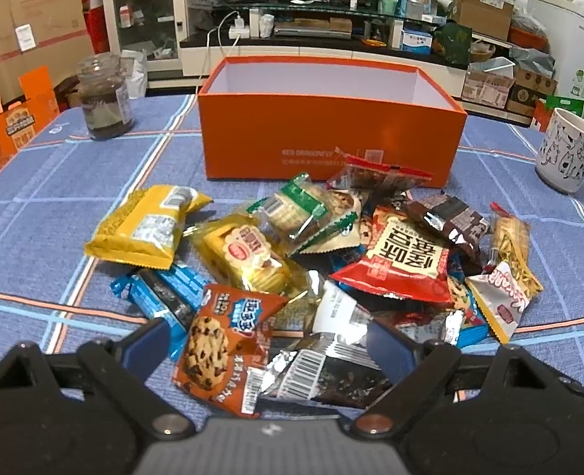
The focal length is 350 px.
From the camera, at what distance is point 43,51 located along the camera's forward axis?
1085 millimetres

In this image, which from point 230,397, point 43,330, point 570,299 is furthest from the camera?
point 570,299

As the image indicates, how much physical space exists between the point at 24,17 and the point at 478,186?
1.774 meters

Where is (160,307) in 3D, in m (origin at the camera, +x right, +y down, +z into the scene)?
(-0.094, 0.051, 0.234)

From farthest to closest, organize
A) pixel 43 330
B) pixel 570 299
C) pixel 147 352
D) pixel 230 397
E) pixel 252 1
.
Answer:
pixel 252 1 > pixel 570 299 > pixel 43 330 > pixel 230 397 > pixel 147 352

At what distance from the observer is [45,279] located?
27.0 cm

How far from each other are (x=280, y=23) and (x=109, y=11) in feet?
3.052

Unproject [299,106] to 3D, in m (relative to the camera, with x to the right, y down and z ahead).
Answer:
(0.008, -0.127, 0.324)

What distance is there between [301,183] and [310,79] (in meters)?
0.242

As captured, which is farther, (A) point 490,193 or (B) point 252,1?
(B) point 252,1

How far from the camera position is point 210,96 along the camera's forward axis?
316mm

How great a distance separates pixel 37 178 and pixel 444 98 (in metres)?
0.557

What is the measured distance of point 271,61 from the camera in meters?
0.442

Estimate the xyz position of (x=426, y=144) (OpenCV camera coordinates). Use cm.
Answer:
(14.8, -10.1, 35.1)

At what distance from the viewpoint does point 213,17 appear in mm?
1457

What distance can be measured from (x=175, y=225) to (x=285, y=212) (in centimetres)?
9.3

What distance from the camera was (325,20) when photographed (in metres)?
1.438

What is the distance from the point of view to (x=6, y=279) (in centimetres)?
26.4

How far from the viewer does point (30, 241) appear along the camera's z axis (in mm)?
306

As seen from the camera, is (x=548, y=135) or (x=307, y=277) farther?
(x=548, y=135)

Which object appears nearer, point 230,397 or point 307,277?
point 230,397

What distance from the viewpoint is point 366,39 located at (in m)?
1.450

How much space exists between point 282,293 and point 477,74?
1.657 metres
